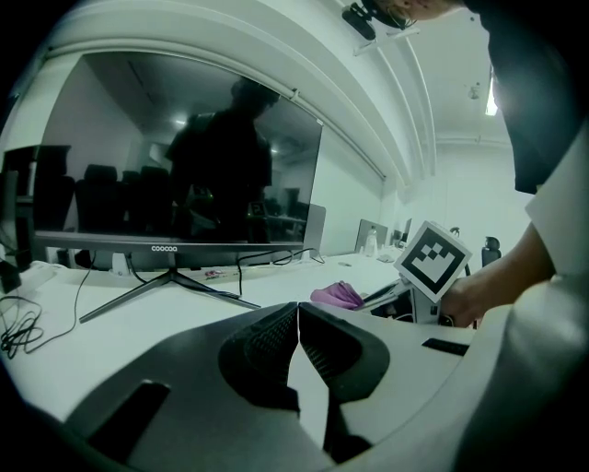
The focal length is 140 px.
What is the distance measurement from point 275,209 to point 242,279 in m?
0.211

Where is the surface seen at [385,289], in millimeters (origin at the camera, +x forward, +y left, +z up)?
(202, -150, -93)

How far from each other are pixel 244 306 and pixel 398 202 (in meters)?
2.401

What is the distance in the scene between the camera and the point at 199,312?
0.658 feet

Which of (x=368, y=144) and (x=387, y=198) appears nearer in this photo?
(x=368, y=144)

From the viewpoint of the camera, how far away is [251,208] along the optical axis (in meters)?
0.265

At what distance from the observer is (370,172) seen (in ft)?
4.881

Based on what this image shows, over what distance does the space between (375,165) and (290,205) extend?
69.32 inches

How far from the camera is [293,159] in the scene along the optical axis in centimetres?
29.3

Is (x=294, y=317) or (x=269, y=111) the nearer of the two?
(x=294, y=317)

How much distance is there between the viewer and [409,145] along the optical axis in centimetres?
152.6

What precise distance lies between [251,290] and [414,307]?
0.313m

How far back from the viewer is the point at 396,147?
4.235ft

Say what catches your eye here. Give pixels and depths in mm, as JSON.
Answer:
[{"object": "cloth", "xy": [336, 296], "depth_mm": 231}]

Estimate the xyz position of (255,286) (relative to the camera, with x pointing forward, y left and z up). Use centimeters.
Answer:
(33.6, 10.3, -13.1)

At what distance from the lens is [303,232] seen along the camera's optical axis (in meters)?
0.364

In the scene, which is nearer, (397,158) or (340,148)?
(340,148)

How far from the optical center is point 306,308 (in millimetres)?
93
